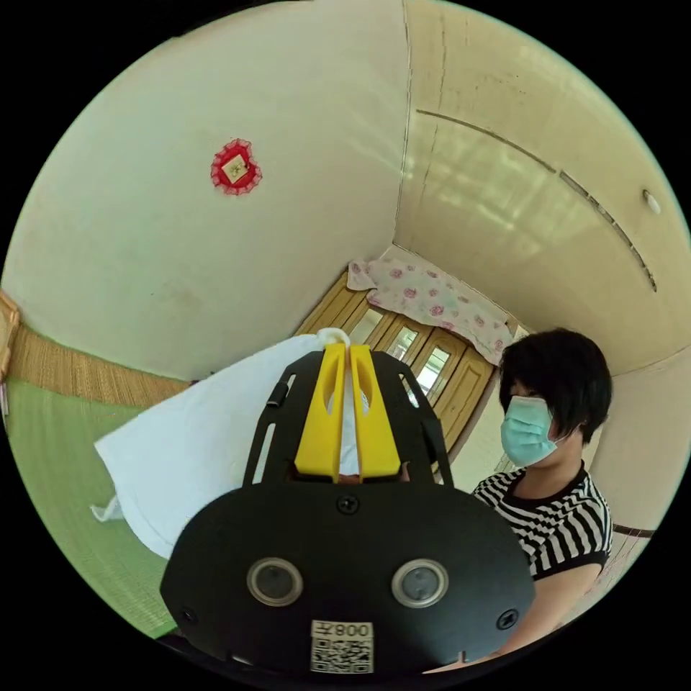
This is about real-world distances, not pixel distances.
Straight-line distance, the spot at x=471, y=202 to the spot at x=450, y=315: 1.17 m.
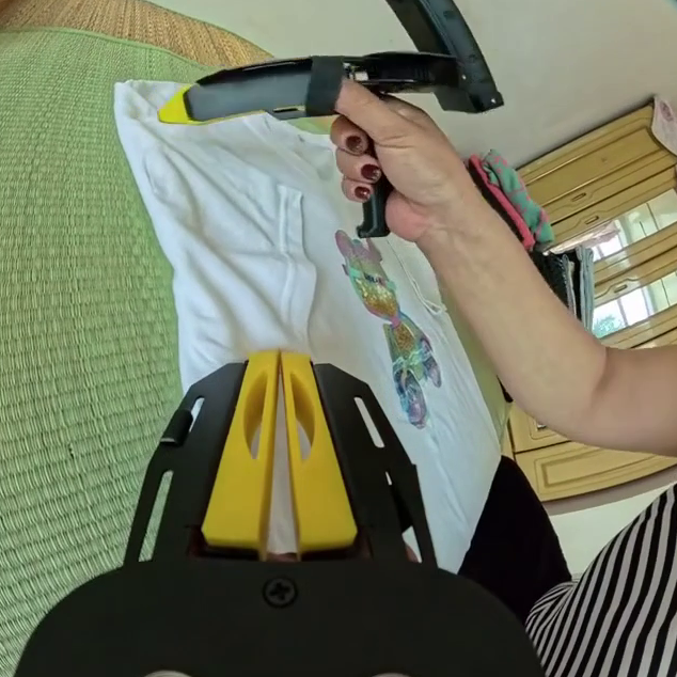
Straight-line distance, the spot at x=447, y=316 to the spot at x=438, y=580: 0.60 m.
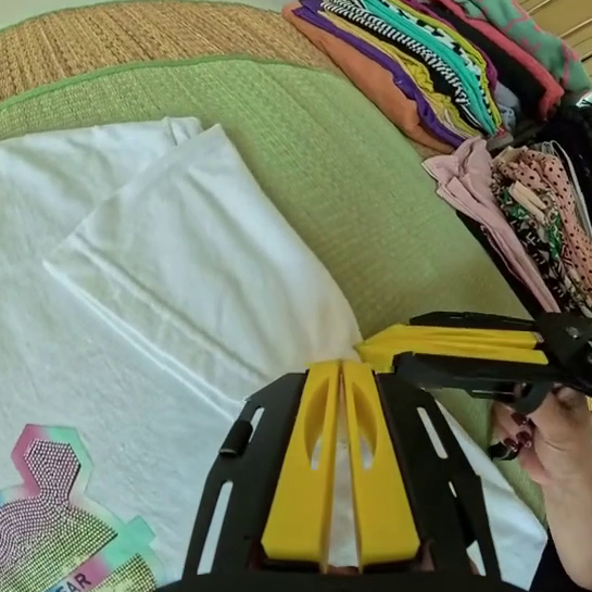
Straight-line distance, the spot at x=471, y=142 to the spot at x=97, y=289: 0.69 m.
